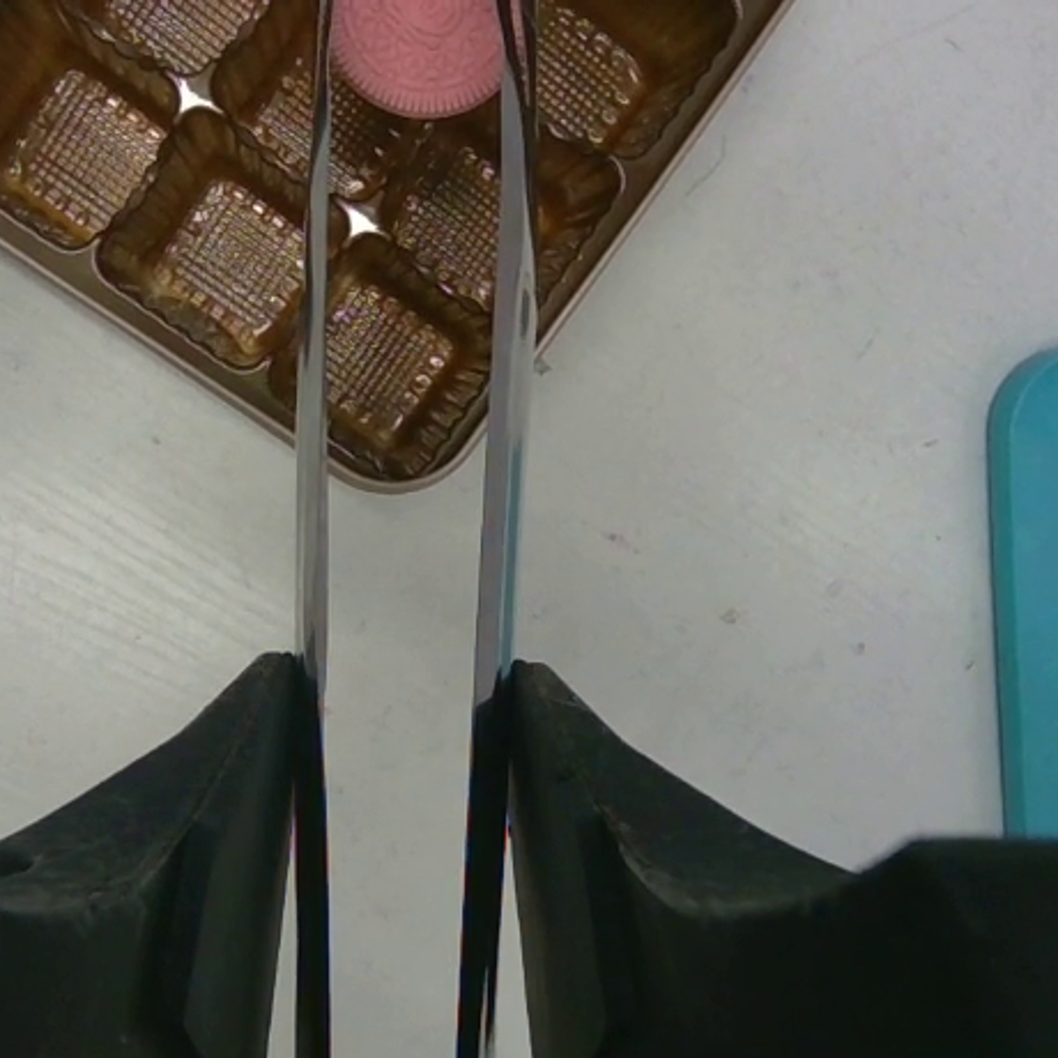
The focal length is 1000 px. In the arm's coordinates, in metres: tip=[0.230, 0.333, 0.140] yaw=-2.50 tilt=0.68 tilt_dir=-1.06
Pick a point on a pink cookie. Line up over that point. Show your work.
Pink cookie: at (428, 74)
Spot straight below the gripper: (355, 525)
Error right in the image: about 0.012 m
Error up in the image: about 0.100 m
Image right, in the arm's axes = (cos(yaw), sin(yaw)) = (cos(-2.50), sin(-2.50)) = (-0.801, -0.598)
Image up, in the arm's axes = (-sin(yaw), cos(yaw)) = (0.598, -0.801)
Move = error right * image right + error up * image up = 0.012 * (-0.801, -0.598) + 0.100 * (0.598, -0.801) = (0.050, -0.087) m
Target = tip + move = (0.230, 0.333) + (0.050, -0.087) = (0.280, 0.246) m
Length of the move = sqrt(0.050^2 + (-0.087)^2) = 0.100 m
Lined up to begin with (within 0.02 m)? 0.100 >= 0.02, so no
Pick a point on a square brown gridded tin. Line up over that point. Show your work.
Square brown gridded tin: at (97, 120)
Spot straight below the gripper: (355, 525)
Error right in the image: about -0.061 m
Error up in the image: about 0.102 m
Image right, in the arm's axes = (cos(yaw), sin(yaw)) = (cos(-2.50), sin(-2.50)) = (-0.801, -0.598)
Image up, in the arm's axes = (-sin(yaw), cos(yaw)) = (0.598, -0.801)
Move = error right * image right + error up * image up = -0.061 * (-0.801, -0.598) + 0.102 * (0.598, -0.801) = (0.110, -0.045) m
Target = tip + move = (0.230, 0.333) + (0.110, -0.045) = (0.340, 0.288) m
Length of the move = sqrt(0.110^2 + (-0.045)^2) = 0.119 m
Lined up to begin with (within 0.02 m)? 0.119 >= 0.02, so no
